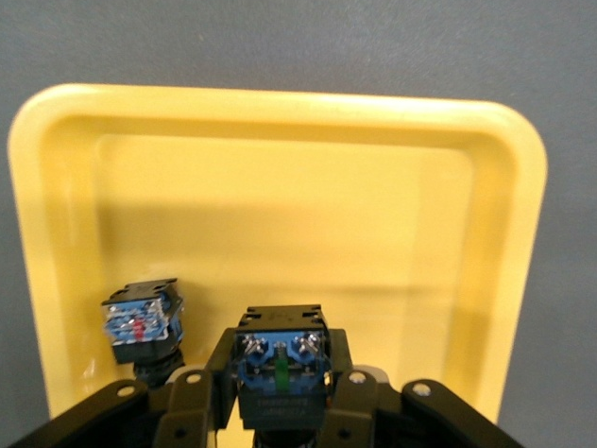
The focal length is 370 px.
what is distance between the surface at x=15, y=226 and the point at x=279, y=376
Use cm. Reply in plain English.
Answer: It's about 19.3 cm.
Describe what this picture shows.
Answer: A black gripper holds a small black and blue component with a green part over a yellow tray on a grey surface, with a similar component with a red part at the lower left.
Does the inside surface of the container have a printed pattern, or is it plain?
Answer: It is plain, with only soft shadows and some shiny reflections on it.
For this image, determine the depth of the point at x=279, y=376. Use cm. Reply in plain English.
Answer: It's about 13.5 cm away.
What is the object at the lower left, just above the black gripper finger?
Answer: It is a small black component with a clear and blue section that has a red part inside, possibly a switch or relay.
